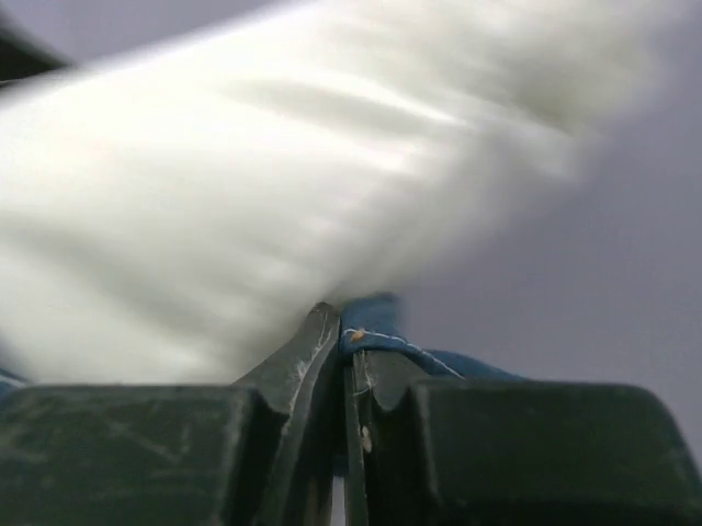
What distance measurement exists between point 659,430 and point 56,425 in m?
0.045

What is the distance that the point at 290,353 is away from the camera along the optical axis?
9.6 cm

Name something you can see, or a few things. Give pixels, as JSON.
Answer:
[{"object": "pillowcase", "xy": [378, 324]}, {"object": "blurred pillow", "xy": [275, 196]}]

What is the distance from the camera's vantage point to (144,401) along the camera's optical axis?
0.109ft

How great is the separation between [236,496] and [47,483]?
0.013m

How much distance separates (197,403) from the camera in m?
0.033

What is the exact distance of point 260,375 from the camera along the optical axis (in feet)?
0.274

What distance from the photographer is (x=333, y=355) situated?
0.098 m

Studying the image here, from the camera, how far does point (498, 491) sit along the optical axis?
2.9cm

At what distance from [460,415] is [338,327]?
0.085 m

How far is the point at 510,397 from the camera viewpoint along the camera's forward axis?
0.034 metres

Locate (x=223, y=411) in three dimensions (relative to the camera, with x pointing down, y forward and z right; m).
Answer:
(0.012, 0.033, -0.010)

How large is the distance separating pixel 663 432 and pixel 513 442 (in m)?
0.012

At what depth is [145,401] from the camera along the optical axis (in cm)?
3.3

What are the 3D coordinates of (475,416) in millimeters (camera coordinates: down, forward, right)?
(12, 32, 10)
